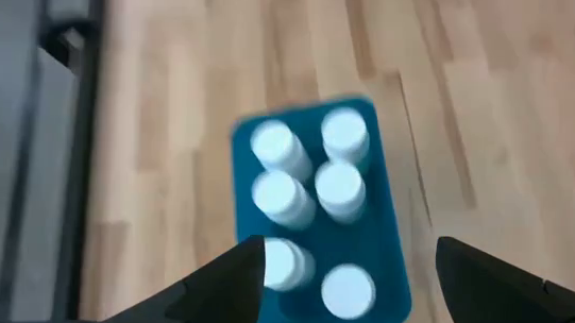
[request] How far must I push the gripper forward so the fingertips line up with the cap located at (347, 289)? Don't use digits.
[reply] eleven centimetres
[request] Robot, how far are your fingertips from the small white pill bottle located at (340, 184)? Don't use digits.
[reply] sixteen centimetres
